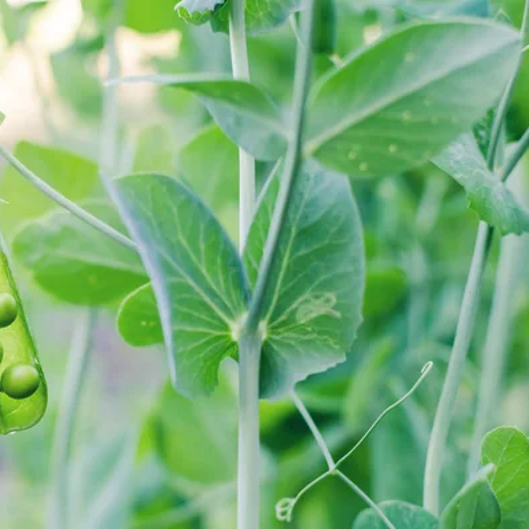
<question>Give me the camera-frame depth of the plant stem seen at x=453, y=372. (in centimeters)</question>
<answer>roughly 33 cm</answer>
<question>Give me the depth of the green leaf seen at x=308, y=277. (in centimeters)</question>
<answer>roughly 32 cm</answer>
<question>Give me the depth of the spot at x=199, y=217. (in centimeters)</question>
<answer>roughly 31 cm</answer>
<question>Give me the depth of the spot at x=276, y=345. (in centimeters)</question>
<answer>roughly 32 cm</answer>
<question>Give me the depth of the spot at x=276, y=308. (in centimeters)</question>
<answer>roughly 32 cm</answer>
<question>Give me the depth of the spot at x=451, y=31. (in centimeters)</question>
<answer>roughly 27 cm</answer>
